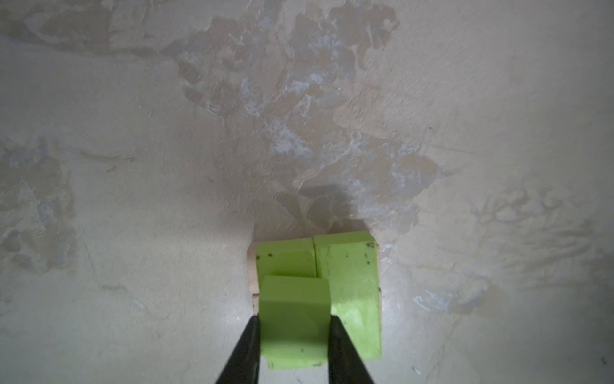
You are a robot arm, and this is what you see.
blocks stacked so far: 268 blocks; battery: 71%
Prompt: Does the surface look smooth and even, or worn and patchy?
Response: Worn and patchy

Prompt: What's the camera's distance to the spot at (x=523, y=98)? Roughly is fine. Answer in a sentence.
Response: The spot at (x=523, y=98) sits about 12 cm away.

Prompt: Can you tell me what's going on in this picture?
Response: A gripper with dark fingers is holding a green block above other green blocks on a pale, patchy surface.

Prompt: Which one is more in the foreground, the spot at (x=493, y=154) or the spot at (x=308, y=252)? Answer in a sentence.
Response: The spot at (x=308, y=252) is closer.

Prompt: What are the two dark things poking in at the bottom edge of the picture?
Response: They are the fingers of a gripper.

Prompt: From the lime-green cube at (x=292, y=338), how far is the spot at (x=523, y=98)? Roughly is fine. Tell me briefly.
Response: Close to 17 cm.

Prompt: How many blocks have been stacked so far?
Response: So far, 268 blocks have been stacked.

Prompt: hey which is further back, the lime-green cube at (x=292, y=338) or the spot at (x=405, y=324)
Tell me briefly.
Response: The spot at (x=405, y=324), I'd say.

